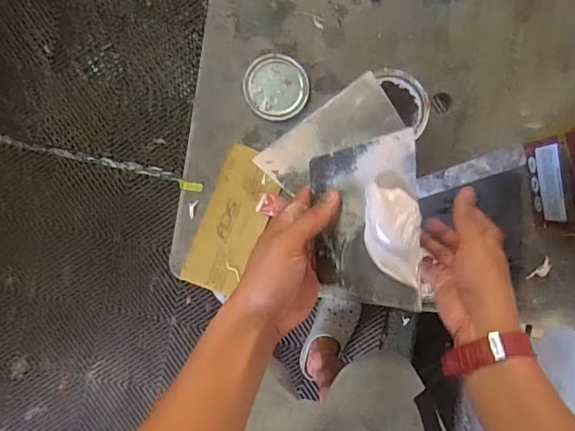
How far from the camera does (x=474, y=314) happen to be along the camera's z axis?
0.39m

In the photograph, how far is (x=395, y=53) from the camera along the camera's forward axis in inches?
28.56

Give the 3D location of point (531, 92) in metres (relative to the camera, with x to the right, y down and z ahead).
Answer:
(0.396, -0.199, 0.709)

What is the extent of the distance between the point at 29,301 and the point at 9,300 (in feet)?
0.19

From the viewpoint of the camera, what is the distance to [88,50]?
1.40m

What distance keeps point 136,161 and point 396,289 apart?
3.811 feet

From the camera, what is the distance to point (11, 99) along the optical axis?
1.41m

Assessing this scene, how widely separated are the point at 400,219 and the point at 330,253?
0.08 metres

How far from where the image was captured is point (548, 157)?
0.65 meters

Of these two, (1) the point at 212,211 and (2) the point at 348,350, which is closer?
(1) the point at 212,211

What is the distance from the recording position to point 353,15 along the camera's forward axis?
2.394 ft

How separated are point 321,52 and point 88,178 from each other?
92.8cm

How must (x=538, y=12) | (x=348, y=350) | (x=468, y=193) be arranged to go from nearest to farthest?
(x=468, y=193)
(x=538, y=12)
(x=348, y=350)

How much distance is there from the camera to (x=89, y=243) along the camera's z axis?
1403mm

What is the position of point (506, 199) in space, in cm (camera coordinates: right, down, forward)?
(34.8, -2.5, 69.5)

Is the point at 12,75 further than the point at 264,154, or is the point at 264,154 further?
the point at 12,75

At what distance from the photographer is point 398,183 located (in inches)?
14.27

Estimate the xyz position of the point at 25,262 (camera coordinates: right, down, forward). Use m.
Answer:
(-0.752, 0.138, 1.421)

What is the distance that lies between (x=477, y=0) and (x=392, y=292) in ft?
1.90

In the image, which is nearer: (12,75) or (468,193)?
(468,193)

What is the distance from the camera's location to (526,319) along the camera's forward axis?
2.435ft

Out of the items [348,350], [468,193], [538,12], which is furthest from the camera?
[348,350]

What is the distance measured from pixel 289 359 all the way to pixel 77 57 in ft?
3.47
